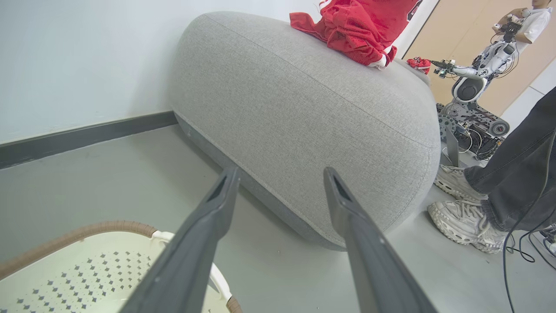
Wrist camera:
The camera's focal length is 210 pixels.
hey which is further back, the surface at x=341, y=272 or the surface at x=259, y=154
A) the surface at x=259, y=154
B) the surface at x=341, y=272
B) the surface at x=341, y=272
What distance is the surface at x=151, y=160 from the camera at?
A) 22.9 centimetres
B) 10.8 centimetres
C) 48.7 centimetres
C) 48.7 centimetres
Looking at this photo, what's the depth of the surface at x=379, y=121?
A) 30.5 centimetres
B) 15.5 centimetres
A) 30.5 centimetres
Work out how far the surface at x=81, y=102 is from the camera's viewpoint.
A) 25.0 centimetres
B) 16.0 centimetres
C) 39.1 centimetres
C) 39.1 centimetres
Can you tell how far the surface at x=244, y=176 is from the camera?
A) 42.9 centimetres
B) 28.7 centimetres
A) 42.9 centimetres
